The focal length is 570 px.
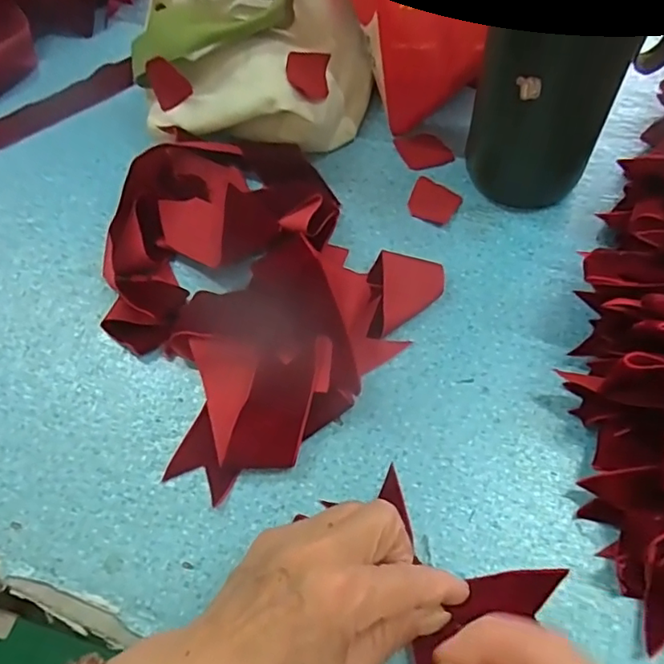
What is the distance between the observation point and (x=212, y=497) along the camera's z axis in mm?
314

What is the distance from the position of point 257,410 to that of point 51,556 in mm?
132

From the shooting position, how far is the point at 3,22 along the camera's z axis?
1.690 feet

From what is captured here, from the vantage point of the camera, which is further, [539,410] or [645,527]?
[539,410]

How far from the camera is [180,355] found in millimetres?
351

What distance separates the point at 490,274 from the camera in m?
0.377

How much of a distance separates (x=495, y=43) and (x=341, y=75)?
0.128m

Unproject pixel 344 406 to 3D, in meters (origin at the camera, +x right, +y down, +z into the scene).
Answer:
(0.007, 0.042, 0.327)

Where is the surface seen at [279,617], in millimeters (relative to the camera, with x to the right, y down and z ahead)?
(-21, 114, 229)

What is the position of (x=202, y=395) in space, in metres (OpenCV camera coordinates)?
(-0.078, 0.039, 0.347)

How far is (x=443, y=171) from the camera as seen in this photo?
426 millimetres

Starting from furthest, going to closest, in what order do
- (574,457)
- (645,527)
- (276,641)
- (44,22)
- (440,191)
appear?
(44,22) → (440,191) → (574,457) → (645,527) → (276,641)

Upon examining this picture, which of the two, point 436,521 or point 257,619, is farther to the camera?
point 436,521

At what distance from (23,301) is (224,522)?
212 millimetres

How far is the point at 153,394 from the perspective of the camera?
348mm

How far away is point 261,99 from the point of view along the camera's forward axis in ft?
1.283

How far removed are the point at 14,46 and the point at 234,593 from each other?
20.38 inches

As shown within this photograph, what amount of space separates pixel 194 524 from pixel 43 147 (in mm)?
345

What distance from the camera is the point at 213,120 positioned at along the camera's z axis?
0.417 metres

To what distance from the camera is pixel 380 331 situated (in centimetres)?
35.3

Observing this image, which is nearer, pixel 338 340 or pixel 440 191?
pixel 338 340

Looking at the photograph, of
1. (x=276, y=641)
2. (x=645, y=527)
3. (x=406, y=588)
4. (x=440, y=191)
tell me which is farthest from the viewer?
(x=440, y=191)

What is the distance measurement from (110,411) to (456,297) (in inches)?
8.91
